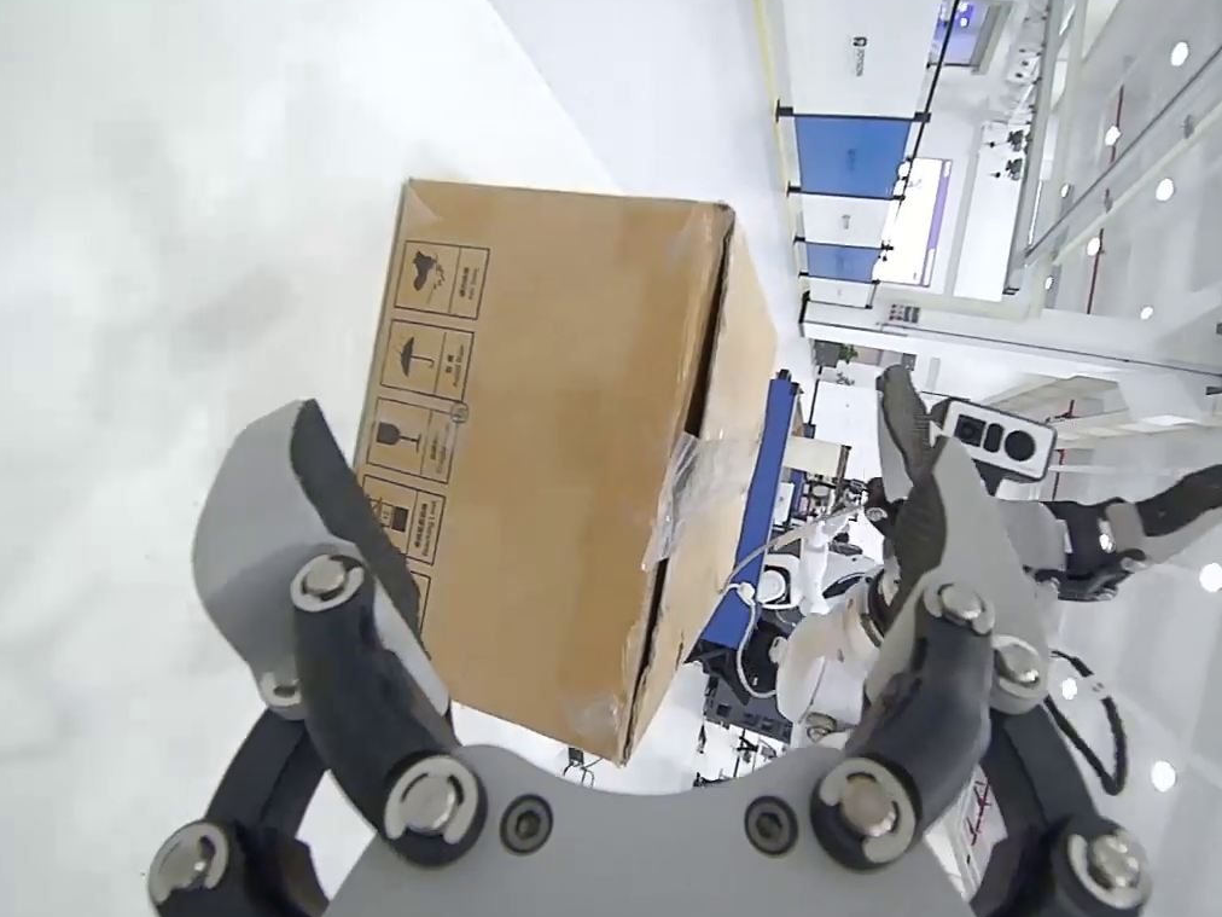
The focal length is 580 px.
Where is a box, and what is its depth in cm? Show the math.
Pixel: (571, 367)
Opposite edges: (507, 719), (603, 196)
Size in the image = √((603 − 507)² + (719 − 196)²) = 532 px
Physical size ≈ 23.9 cm
Distance from the camera = focal length × physical size / size in the image = 580 × 23.9 / 532 = 26.1 cm
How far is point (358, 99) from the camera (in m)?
0.239
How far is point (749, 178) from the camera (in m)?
3.860
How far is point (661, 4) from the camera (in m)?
2.031
